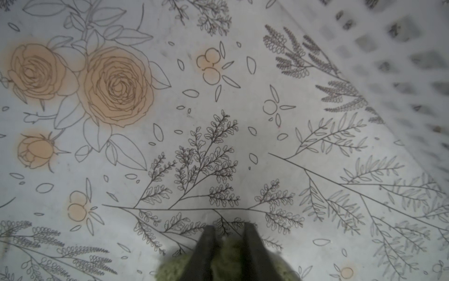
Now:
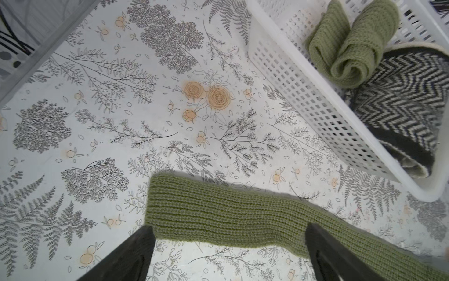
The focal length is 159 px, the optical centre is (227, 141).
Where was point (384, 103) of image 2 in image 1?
out of view
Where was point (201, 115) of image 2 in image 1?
[71, 147]
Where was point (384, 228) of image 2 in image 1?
out of view
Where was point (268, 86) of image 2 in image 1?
[283, 32]
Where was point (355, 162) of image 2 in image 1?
out of view
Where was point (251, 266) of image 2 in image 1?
out of view
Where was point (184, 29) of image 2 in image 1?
out of view
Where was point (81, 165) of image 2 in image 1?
out of view
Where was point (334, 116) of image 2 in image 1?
out of view
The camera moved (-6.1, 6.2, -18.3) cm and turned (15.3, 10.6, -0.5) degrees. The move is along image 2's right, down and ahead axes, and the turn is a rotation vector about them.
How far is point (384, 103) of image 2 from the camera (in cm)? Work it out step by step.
Same point in image 1: out of view, so can't triangulate
Estimated depth ≈ 23.4 cm
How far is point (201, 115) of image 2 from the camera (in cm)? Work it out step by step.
Same point in image 1: (71, 147)
Lens distortion: small
Without the rotation = (71, 147) rotated by (-15.3, -10.6, 0.5) degrees = (-13, 197)
Disparity in x = -13 − 201 = -214 px
Pixels from centre = -13 − 227 = -240 px
Depth = (focal length × move right − pixels from centre × move ahead) ÷ disparity = (159 × (-6.1) − (-240) × (-18.3)) ÷ (-214) = (-969.9 − 4392) ÷ (-214) = -5361.9 ÷ (-214) = 25.1 cm
